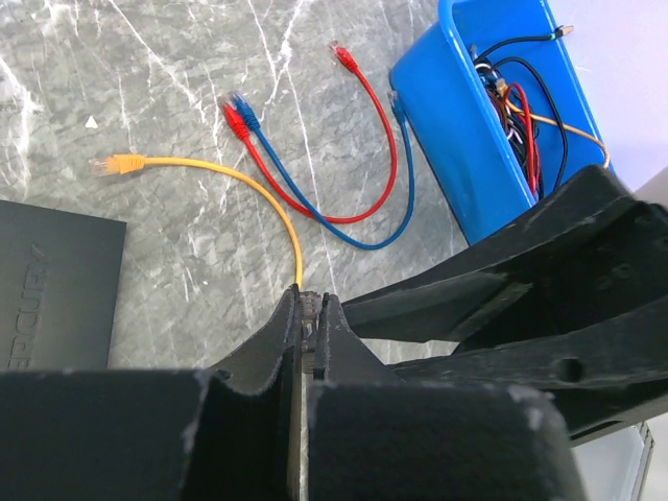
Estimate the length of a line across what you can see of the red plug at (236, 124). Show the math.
Actual span ≈ 4.9 cm
Edge pixels: (223, 97), (245, 141)
Span in the image = √((245 − 223)² + (141 − 97)²) = 49 px
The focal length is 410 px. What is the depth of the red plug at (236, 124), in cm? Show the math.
Depth = focal length × actual span ÷ span in the image = 410 × 4.9 ÷ 49 = 41.0 cm
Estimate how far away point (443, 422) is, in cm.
3.2
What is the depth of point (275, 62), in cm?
44.9
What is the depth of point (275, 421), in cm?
5.6
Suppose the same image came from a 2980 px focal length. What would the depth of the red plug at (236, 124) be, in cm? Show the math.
Depth = focal length × actual span ÷ span in the image = 2980 × 4.9 ÷ 49 = 298.0 cm
